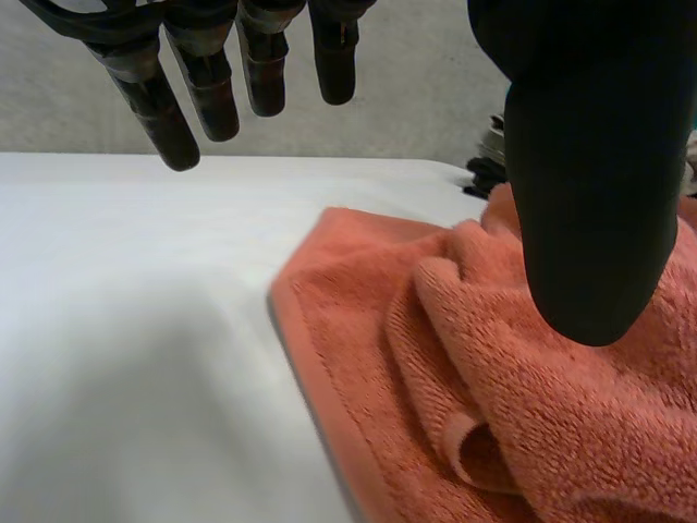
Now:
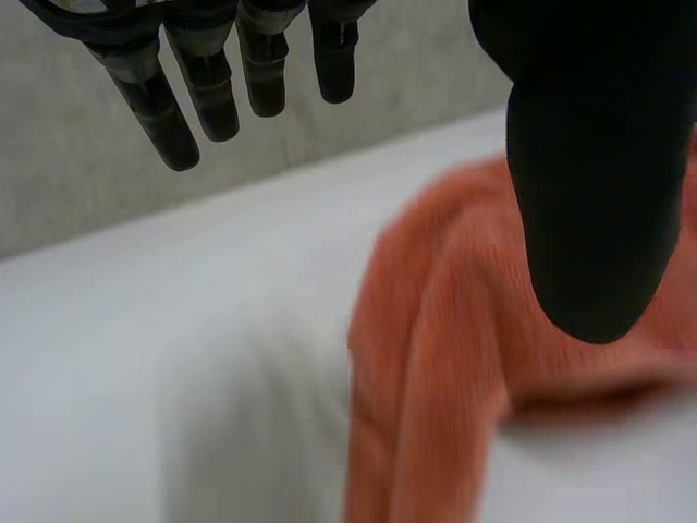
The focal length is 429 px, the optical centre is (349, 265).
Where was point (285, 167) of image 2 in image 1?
[94, 136]
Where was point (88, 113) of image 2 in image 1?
out of view
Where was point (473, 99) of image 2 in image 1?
[340, 131]
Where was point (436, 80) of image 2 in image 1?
[304, 97]
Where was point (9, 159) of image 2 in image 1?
out of view
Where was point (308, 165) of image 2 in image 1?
[128, 142]
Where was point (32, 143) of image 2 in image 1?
out of view
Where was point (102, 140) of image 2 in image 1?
out of view
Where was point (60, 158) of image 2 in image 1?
out of view
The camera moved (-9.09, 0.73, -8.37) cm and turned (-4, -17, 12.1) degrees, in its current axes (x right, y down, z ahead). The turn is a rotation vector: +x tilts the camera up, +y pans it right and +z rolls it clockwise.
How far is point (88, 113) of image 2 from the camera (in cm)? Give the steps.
Same point in image 1: out of view, so can't triangulate
Estimated depth ~ 59.0 cm
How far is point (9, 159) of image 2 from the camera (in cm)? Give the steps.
Same point in image 1: out of view, so can't triangulate
Estimated depth ~ 57.2 cm
